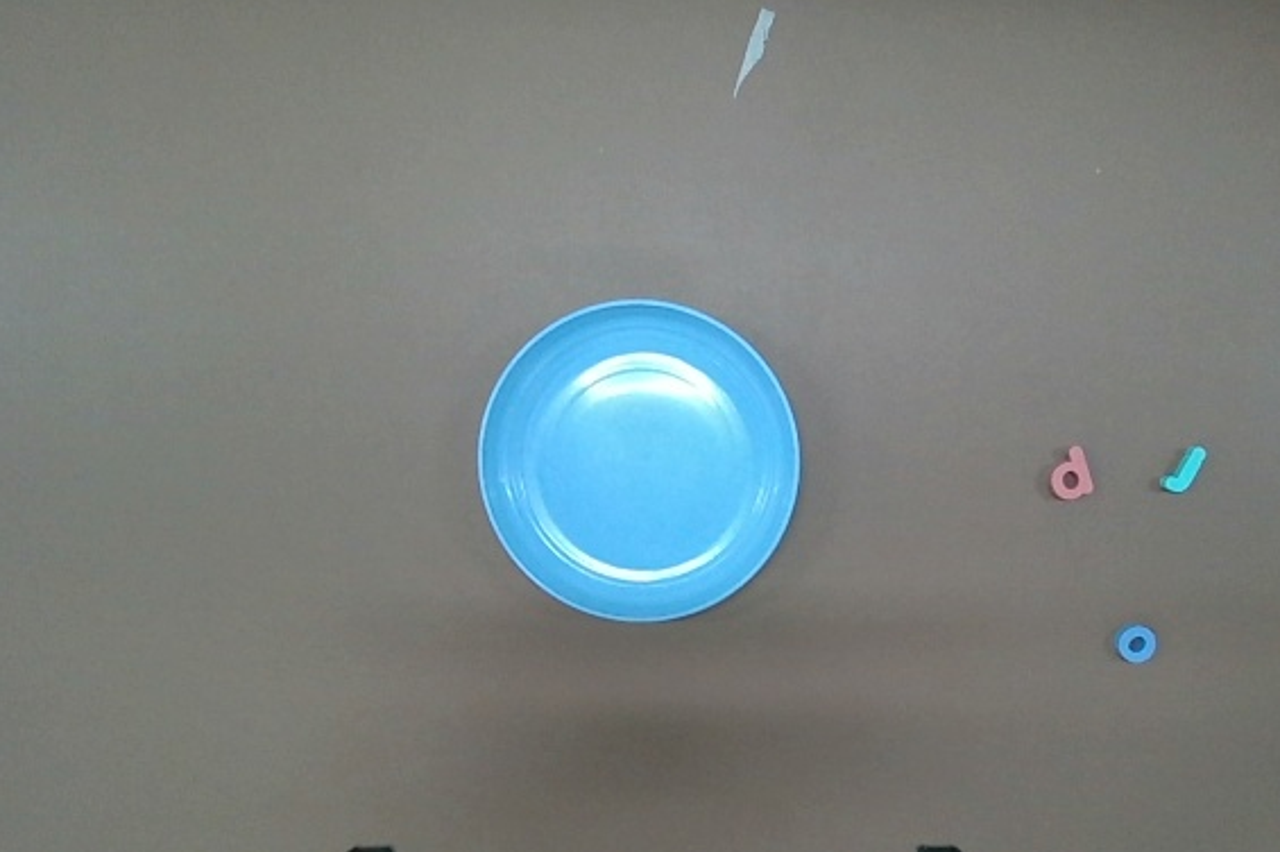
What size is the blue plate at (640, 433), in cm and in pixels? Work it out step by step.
Physical span ≈ 19.5 cm
Edge pixels: (638, 300), (638, 619)
Span in pixels = 619 − 300 = 319 px
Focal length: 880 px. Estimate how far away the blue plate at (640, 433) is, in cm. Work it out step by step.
Depth = focal length × physical span / span in pixels = 880 × 19.5 / 319 = 53.8 cm
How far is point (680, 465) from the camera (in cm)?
55.5
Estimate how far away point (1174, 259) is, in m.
0.545
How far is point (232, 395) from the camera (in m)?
0.555
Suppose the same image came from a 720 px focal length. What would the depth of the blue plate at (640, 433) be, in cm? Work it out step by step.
Depth = focal length × physical span / span in pixels = 720 × 19.5 / 319 = 44.0 cm
